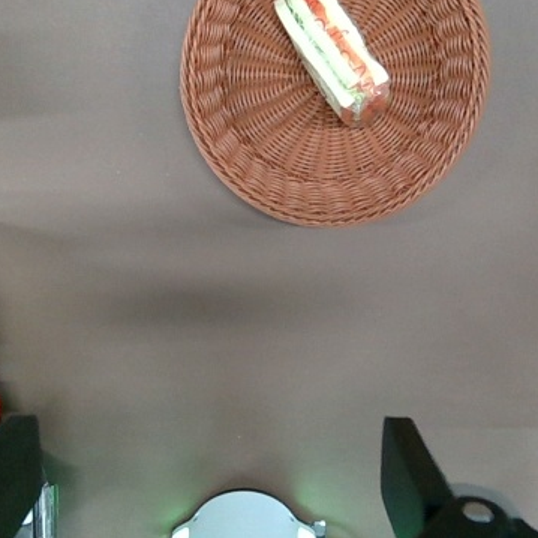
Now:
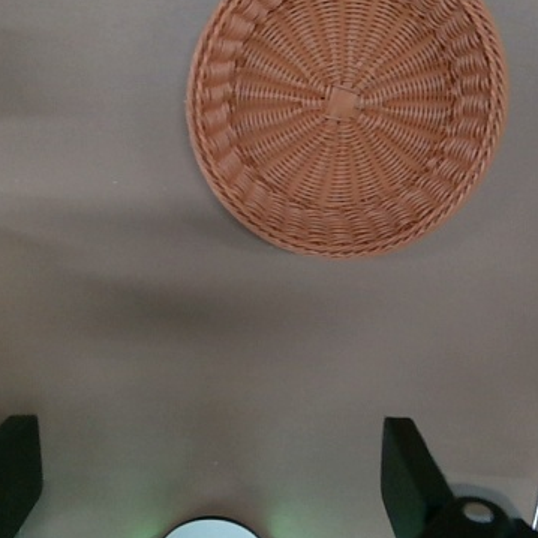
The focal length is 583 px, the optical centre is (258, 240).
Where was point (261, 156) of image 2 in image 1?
[257, 134]
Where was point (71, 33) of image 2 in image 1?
[64, 31]
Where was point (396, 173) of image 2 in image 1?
[389, 139]
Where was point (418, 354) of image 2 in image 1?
[426, 314]
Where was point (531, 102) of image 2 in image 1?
[515, 59]
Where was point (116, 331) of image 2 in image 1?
[132, 317]
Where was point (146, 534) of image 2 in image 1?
[178, 510]
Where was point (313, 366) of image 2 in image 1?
[325, 334]
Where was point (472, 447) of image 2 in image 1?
[486, 401]
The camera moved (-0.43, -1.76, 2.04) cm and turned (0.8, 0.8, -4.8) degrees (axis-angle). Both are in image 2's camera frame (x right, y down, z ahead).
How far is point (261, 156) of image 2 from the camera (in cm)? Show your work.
Same point in image 1: (257, 134)
Lens distortion: small
With the camera's turn undone = (257, 134) rotated by (-0.8, -0.8, 4.8) degrees = (257, 142)
Disparity in y = 142 - 156 = -14 px
Pixels from centre = 142 - 240 = -98 px
Depth = (focal length × move down - pixels from centre × move ahead) / disparity = (583 × (-1.76) - (-98) × 2.04) / (-14) = (-1026.08 - (-199.92)) / (-14) = -826.16 / (-14) = 59.0 cm
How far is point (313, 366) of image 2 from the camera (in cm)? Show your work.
Same point in image 1: (325, 334)
Lens distortion: small
With the camera's turn undone = (325, 334) rotated by (-0.8, -0.8, 4.8) degrees = (308, 347)
Disparity in y = 347 - 366 = -19 px
Pixels from centre = 347 - 240 = 107 px
Depth = (focal length × move down - pixels from centre × move ahead) / disparity = (583 × (-1.76) - 107 × 2.04) / (-19) = (-1026.08 - 218.28) / (-19) = -1244.36 / (-19) = 65.5 cm
